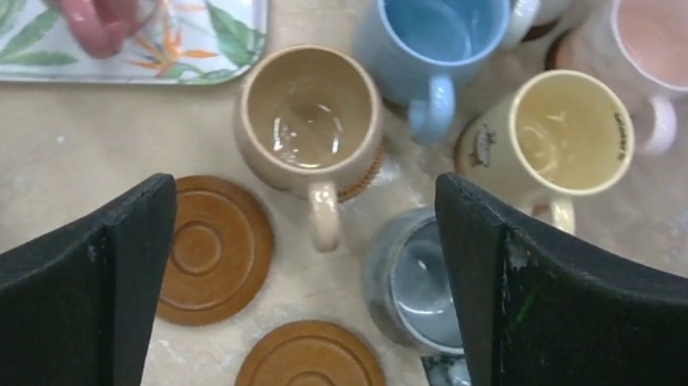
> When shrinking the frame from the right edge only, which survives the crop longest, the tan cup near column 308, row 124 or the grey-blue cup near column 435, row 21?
the tan cup
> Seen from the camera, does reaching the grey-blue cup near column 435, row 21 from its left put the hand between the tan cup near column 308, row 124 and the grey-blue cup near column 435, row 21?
yes
